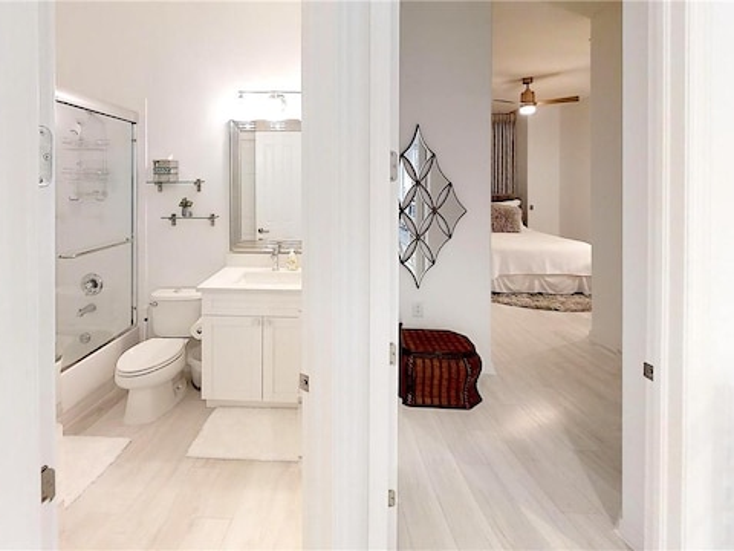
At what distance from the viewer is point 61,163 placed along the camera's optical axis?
2.92 metres

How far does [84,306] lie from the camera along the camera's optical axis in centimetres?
319

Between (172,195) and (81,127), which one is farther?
(172,195)

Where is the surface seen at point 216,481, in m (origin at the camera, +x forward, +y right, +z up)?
(2.48, -0.68, -0.93)

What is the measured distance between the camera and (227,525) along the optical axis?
7.02 feet

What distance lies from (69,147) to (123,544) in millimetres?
2113

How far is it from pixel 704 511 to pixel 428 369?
199 cm

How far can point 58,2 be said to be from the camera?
3466 mm

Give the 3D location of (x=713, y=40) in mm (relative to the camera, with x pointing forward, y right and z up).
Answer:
(1510, 880, 600)

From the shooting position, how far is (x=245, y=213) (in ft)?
12.4

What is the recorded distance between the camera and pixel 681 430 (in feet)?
5.26

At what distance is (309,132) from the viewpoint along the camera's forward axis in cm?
138

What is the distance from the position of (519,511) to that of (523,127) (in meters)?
7.94

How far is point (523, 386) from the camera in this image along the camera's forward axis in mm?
3949

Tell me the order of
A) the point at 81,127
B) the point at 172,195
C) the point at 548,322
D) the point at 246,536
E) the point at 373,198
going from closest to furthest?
1. the point at 373,198
2. the point at 246,536
3. the point at 81,127
4. the point at 172,195
5. the point at 548,322

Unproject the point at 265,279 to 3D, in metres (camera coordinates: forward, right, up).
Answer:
(3.55, -0.66, -0.02)

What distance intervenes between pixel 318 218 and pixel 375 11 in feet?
1.78

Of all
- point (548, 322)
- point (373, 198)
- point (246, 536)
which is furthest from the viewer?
point (548, 322)

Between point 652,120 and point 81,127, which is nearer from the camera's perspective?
point 652,120

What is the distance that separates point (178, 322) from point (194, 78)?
1.64 m

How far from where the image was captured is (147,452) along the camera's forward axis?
108 inches

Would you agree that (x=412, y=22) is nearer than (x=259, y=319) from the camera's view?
No

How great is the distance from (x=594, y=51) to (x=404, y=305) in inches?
108
